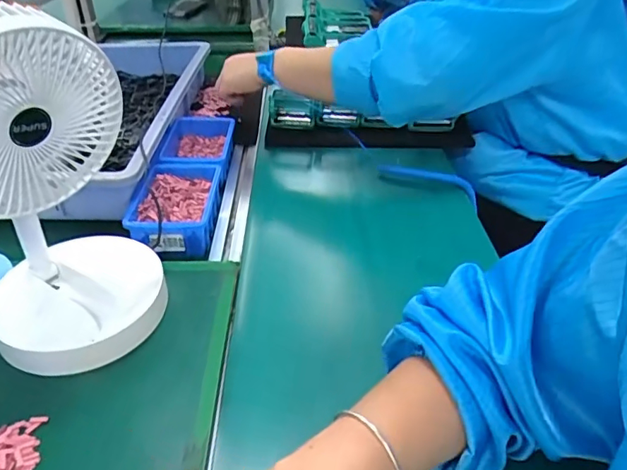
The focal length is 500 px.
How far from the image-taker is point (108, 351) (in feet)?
1.453

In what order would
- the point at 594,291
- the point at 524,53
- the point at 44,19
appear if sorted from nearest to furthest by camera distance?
1. the point at 594,291
2. the point at 44,19
3. the point at 524,53

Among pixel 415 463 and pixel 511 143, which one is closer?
pixel 415 463

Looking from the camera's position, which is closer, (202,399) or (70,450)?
(70,450)

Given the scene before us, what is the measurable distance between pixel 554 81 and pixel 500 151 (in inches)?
5.52

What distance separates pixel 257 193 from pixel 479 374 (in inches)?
18.38

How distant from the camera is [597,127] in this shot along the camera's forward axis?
852mm

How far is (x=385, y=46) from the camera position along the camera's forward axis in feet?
2.044

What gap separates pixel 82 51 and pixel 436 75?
438mm

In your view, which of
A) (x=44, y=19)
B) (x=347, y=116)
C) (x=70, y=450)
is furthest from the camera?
(x=347, y=116)

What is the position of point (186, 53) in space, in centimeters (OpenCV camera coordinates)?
(-24.7, -35.5, 94.7)

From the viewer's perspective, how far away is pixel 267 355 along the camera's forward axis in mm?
883

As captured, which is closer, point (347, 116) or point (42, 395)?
point (42, 395)

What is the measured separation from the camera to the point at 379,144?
0.850 m

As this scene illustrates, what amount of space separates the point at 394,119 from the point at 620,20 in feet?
1.518

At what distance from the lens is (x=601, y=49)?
2.619 ft

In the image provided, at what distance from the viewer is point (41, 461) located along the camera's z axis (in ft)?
1.218

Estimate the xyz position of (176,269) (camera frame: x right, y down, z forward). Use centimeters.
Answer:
(-14.8, 3.6, 53.5)

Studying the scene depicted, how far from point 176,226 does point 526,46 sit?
1.751ft

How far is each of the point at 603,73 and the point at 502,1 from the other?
0.275 meters

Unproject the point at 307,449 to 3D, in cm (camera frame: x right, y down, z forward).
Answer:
(-0.4, 13.6, 32.7)

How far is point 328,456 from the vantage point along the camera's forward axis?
1.063 ft

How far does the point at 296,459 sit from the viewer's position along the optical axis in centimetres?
32.0
